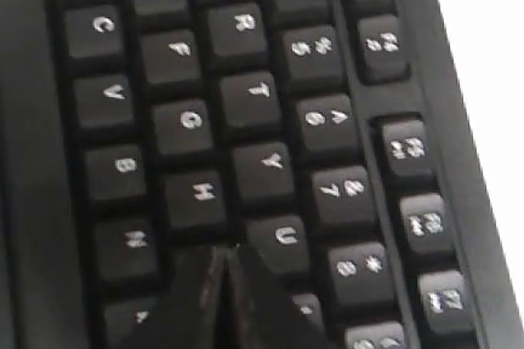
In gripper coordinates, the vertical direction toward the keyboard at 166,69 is up.
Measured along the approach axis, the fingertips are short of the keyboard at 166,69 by 0.054 metres.
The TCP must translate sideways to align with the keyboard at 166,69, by 0.014 metres left.
